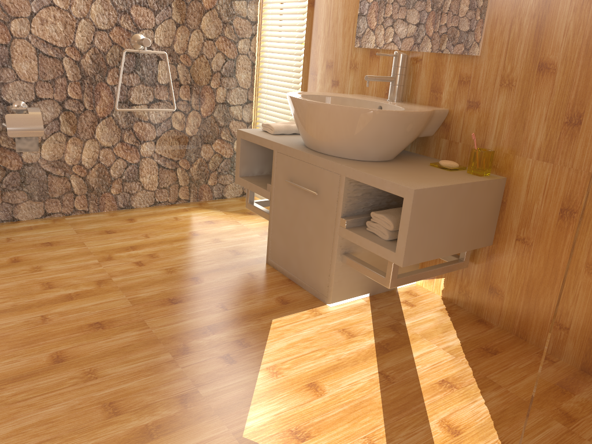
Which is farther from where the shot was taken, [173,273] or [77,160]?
[77,160]

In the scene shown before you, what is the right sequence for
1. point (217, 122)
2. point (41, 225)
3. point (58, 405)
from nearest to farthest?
point (58, 405), point (41, 225), point (217, 122)

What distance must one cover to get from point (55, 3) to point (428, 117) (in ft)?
5.99

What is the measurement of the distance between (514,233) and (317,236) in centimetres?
74

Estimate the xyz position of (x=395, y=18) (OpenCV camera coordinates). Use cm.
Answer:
(43, -88, 221)

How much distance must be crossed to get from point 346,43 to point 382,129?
2.72 ft

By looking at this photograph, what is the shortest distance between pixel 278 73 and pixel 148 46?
76 centimetres

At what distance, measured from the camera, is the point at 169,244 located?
2520 millimetres

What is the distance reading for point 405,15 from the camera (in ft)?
7.11

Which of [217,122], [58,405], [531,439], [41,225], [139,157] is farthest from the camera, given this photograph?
[217,122]

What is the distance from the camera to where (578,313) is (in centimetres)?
97

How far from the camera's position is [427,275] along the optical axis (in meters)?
1.89

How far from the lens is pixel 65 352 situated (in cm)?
161

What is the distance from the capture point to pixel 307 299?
2.08 m

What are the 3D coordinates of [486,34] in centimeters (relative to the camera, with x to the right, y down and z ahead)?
(70, -69, 188)

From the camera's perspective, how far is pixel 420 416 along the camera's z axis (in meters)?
1.45

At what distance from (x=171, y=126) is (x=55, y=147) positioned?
2.07 feet

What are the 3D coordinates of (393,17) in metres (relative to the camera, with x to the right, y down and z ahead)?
(0.42, -0.89, 2.22)

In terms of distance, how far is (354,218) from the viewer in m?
1.91

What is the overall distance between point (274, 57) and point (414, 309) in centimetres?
172

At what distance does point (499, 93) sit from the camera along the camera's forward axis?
6.12 feet

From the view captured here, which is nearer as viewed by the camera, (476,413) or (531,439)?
(531,439)

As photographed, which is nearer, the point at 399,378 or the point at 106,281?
the point at 399,378
